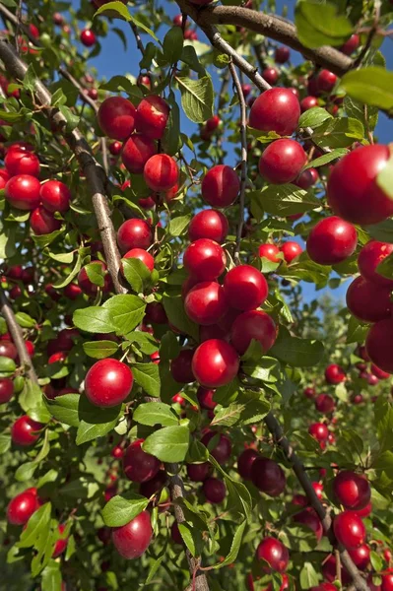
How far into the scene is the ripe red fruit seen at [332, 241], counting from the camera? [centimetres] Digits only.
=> 28.2
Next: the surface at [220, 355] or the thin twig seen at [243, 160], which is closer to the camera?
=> surface at [220, 355]
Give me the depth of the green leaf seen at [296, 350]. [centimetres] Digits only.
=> 32.1
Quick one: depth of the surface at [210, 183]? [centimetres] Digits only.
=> 33.3
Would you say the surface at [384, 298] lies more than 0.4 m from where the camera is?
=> no
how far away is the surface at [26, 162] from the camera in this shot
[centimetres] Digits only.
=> 41.9
